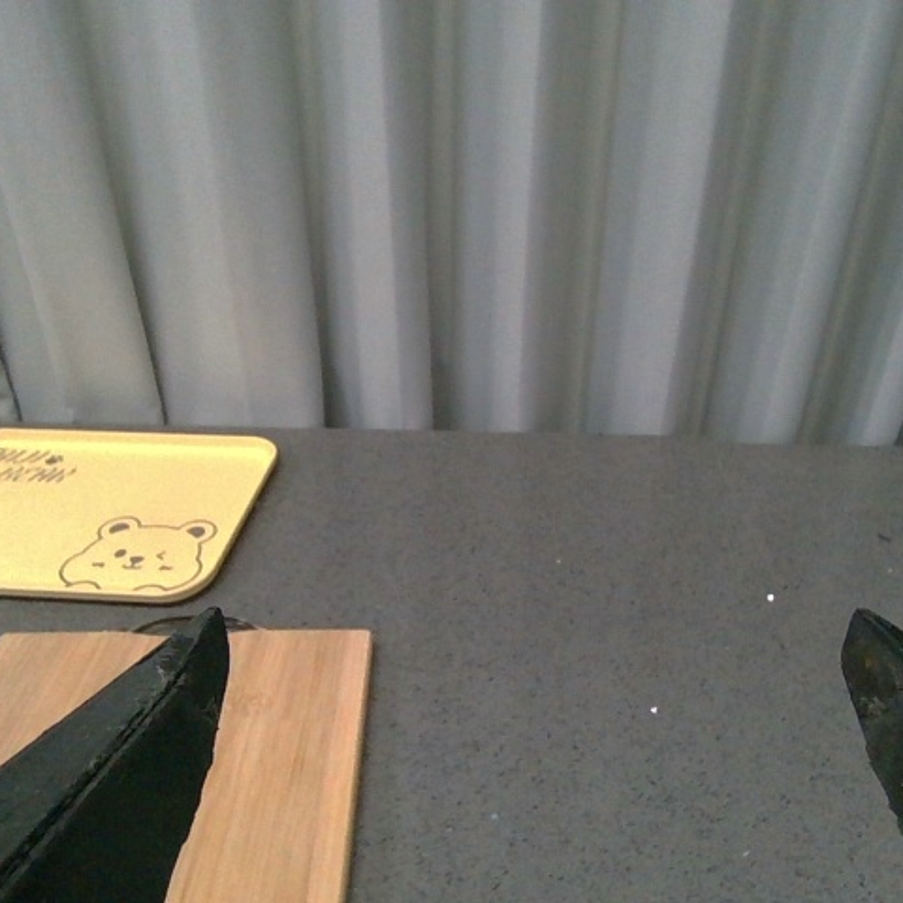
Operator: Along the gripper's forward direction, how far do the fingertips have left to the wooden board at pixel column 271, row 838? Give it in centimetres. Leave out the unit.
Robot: 14.1
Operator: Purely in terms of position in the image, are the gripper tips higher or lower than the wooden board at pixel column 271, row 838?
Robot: higher
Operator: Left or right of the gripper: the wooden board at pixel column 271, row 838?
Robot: left
